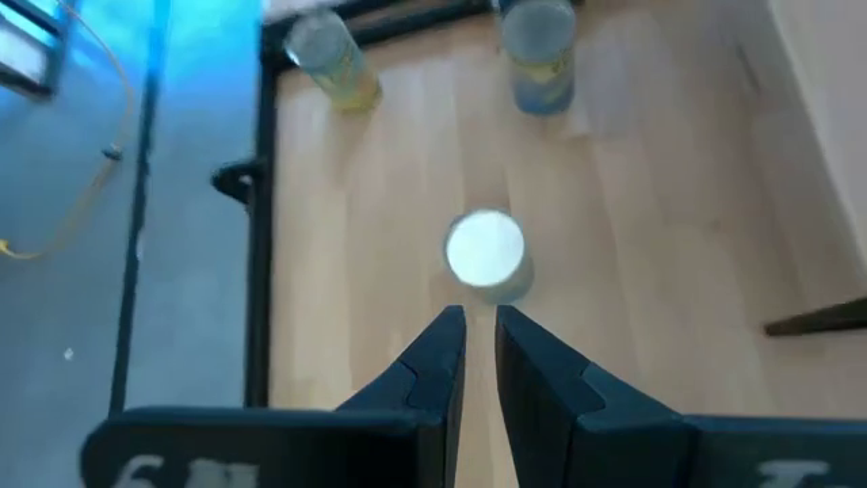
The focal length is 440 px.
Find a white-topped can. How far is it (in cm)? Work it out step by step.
Location: (485, 251)
Edge pixels: (452, 271), (524, 244)
Size in the image = √((524 − 452)² + (271 − 244)²) = 77 px
Real size ≈ 6.2 cm
Depth = focal length × real size / size in the image = 440 × 6.2 / 77 = 35.4 cm
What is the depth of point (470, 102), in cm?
51.1
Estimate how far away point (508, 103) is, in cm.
49.6
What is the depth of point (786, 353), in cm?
36.1
